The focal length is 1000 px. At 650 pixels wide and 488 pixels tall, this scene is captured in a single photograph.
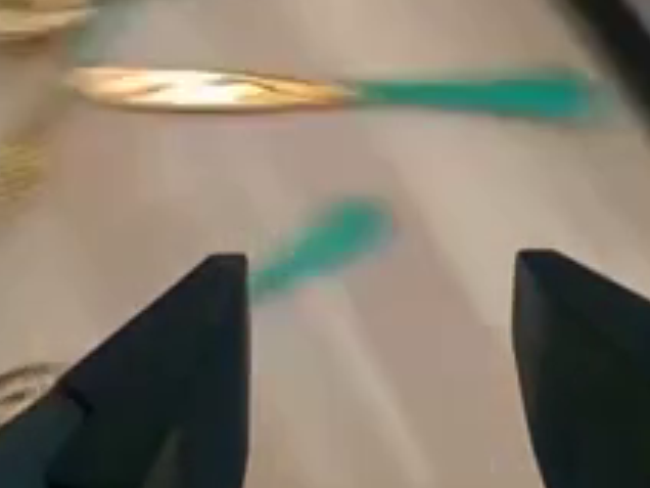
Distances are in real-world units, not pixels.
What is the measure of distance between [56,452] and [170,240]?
0.359 m

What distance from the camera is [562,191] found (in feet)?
1.354

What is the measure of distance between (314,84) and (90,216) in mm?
112

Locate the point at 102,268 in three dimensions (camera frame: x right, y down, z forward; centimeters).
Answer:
(-9.4, 1.0, 42.3)

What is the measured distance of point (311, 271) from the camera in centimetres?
41.5

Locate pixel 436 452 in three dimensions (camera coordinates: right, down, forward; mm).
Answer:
(43, 79, 396)

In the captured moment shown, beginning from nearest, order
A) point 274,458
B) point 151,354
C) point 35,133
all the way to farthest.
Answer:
point 151,354
point 274,458
point 35,133

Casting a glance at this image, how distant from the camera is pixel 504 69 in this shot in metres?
0.426

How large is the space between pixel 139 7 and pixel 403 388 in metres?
0.205

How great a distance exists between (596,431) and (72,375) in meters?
0.044

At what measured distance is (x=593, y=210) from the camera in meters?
0.410

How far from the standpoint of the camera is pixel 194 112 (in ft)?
1.421

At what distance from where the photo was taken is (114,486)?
0.063 metres

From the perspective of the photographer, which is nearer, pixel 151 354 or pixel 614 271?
pixel 151 354

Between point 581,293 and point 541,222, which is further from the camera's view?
point 541,222

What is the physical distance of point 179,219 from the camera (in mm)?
424

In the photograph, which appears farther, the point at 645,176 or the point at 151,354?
the point at 645,176

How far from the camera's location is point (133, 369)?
7.8cm

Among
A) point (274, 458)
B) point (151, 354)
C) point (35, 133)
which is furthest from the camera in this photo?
point (35, 133)

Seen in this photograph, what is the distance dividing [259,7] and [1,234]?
151 millimetres

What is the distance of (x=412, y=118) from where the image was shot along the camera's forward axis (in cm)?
42.5

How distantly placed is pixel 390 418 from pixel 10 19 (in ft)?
0.806

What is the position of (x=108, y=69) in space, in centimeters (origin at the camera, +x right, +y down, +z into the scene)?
(-9.7, -7.9, 44.1)
